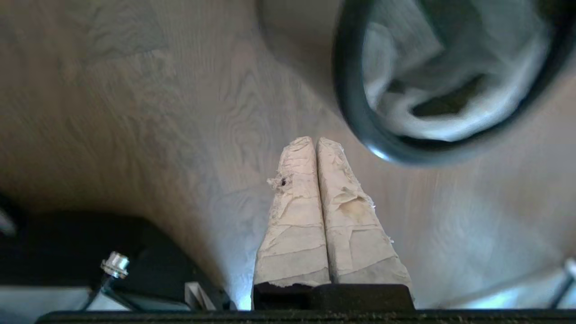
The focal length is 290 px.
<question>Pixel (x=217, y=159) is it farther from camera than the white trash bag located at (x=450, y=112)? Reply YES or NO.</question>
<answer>YES</answer>
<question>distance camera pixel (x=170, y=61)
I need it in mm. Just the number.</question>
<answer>489</answer>
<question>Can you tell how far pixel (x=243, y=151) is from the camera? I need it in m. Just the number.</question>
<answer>0.606</answer>
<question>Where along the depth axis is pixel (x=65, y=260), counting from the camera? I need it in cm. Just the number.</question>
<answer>38.8</answer>
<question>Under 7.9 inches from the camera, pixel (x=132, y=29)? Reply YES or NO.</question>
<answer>NO</answer>
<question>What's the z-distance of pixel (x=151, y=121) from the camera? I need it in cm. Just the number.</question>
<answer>53.2</answer>
